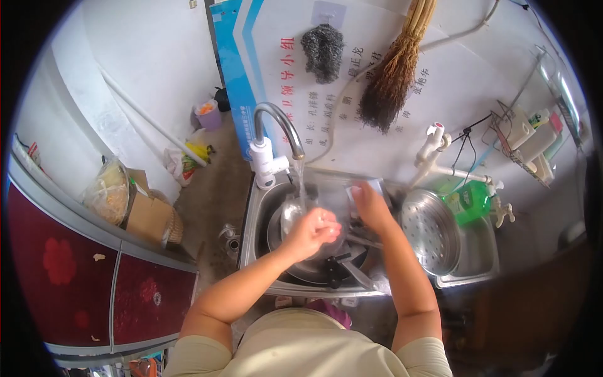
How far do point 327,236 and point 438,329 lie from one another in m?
0.293

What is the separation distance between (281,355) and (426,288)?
272 millimetres

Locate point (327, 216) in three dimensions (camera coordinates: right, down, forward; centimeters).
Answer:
(4.4, 3.3, 37.3)

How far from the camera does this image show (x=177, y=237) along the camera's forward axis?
119.9cm

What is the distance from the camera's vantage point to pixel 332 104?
406 millimetres

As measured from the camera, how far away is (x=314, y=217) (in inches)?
13.68

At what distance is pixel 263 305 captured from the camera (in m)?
1.137

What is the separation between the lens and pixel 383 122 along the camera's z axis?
34.9 cm

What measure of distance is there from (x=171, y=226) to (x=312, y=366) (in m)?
1.282

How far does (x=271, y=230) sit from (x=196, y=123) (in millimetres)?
1779

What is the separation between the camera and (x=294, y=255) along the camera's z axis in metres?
0.320

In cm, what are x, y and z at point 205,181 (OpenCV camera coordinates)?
(-86.1, -15.6, 153.3)

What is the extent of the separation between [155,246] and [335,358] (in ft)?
3.517

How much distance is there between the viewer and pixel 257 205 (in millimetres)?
555

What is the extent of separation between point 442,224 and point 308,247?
0.531 metres

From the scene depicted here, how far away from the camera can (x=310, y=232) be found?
33.4 cm

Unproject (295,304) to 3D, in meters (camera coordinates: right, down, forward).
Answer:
(-0.056, 0.691, 1.147)

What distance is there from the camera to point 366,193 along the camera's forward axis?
387mm
